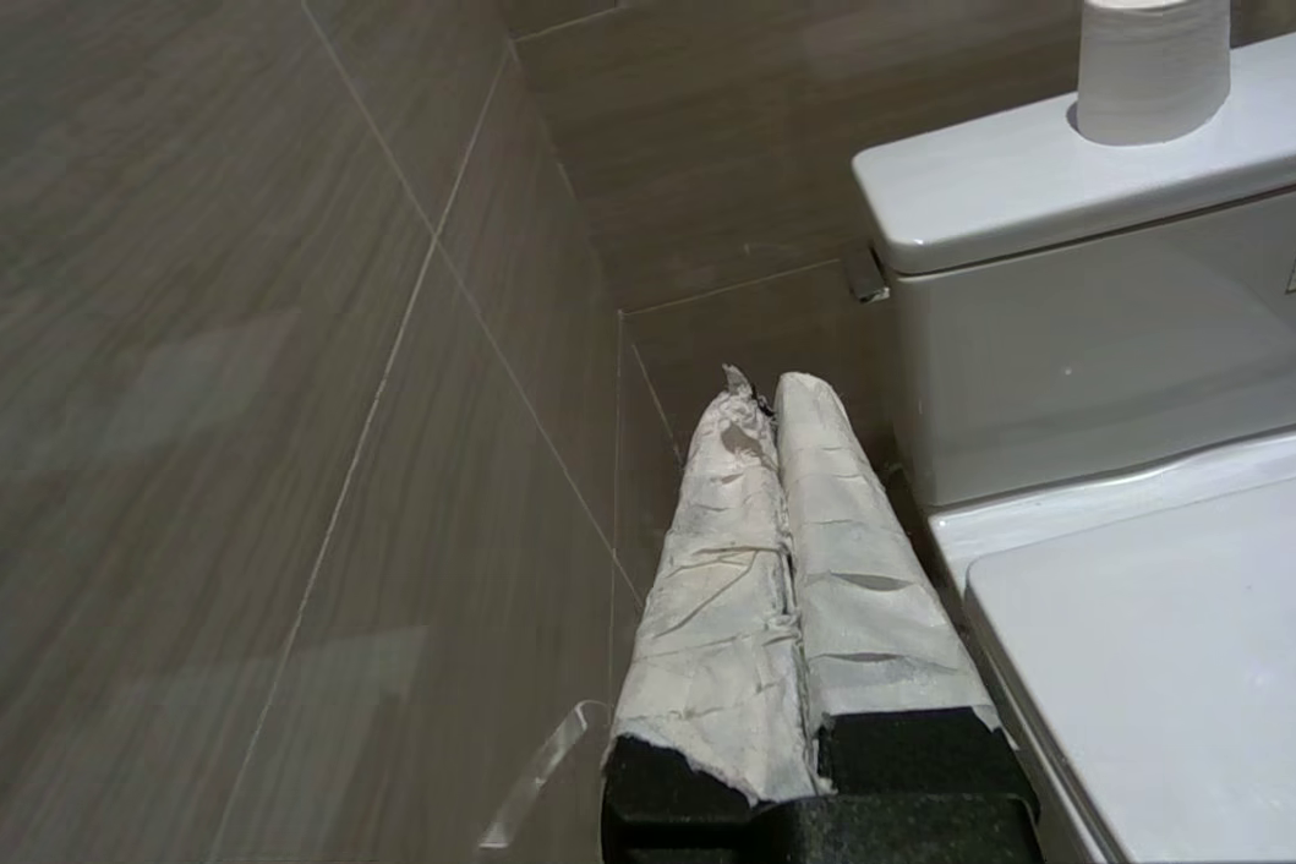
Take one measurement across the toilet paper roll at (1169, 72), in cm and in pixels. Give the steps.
Physical size ≈ 10.5 cm
Endpoints: (1080, 72), (1229, 72)
Apparent size = 1229 - 1080 = 149 px
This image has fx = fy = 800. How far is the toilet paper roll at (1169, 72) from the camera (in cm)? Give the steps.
Distance from the camera = focal length × physical size / apparent size = 800 × 10.5 / 149 = 56.4 cm
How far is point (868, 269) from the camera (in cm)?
63.5
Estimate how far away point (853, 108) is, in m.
0.759
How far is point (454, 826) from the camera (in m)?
0.324
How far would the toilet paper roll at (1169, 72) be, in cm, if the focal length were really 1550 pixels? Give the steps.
Distance from the camera = focal length × physical size / apparent size = 1550 × 10.5 / 149 = 109.2 cm
